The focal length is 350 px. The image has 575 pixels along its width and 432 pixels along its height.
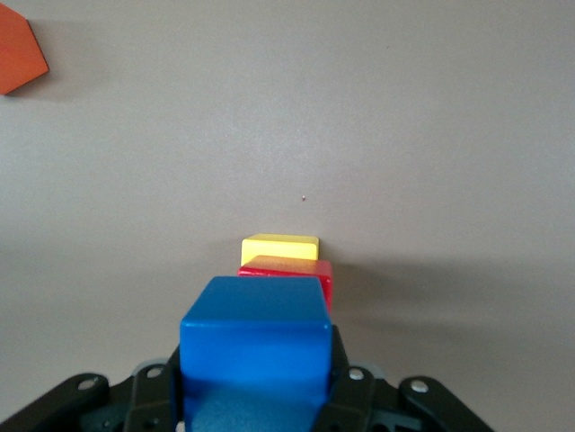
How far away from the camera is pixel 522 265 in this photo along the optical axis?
0.26 meters

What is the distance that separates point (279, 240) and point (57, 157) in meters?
0.21

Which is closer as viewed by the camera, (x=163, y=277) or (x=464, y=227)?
(x=464, y=227)

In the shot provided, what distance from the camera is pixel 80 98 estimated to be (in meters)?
0.29

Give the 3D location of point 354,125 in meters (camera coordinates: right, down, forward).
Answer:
(0.049, -0.070, 0.265)

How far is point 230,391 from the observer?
115 mm

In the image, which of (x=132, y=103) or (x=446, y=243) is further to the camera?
(x=132, y=103)

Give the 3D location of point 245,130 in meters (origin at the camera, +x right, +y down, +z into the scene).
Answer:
(-0.035, -0.069, 0.275)

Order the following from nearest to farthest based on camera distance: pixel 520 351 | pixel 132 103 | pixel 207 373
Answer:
pixel 207 373 → pixel 520 351 → pixel 132 103

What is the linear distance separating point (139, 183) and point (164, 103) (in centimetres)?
6.8

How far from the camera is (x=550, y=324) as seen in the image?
254 mm

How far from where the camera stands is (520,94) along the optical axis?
250 mm

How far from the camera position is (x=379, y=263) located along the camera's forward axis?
26.7 cm

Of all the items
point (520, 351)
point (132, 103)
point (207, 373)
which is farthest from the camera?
point (132, 103)

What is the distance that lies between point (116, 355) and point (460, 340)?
282 millimetres

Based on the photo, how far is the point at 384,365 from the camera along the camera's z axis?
10.62 inches

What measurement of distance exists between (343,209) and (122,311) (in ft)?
0.67

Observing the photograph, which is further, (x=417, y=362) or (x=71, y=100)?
(x=71, y=100)

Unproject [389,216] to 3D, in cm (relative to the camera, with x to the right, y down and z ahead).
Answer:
(7.6, -0.1, 26.5)

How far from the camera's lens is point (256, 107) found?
0.27m

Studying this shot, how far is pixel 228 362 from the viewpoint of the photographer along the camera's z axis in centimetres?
11.5

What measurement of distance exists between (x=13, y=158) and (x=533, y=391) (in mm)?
463

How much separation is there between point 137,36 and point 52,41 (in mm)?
76
